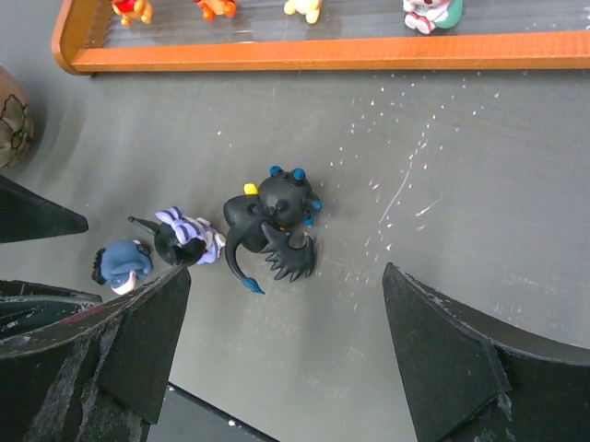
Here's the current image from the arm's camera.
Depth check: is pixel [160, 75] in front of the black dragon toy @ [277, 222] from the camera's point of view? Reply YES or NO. NO
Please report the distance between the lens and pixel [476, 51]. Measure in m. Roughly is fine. 0.21
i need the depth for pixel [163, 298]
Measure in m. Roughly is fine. 0.12
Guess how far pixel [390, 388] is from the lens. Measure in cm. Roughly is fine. 22
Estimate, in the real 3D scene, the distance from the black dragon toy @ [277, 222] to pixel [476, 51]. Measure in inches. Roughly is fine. 6
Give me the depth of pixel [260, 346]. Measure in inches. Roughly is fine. 10
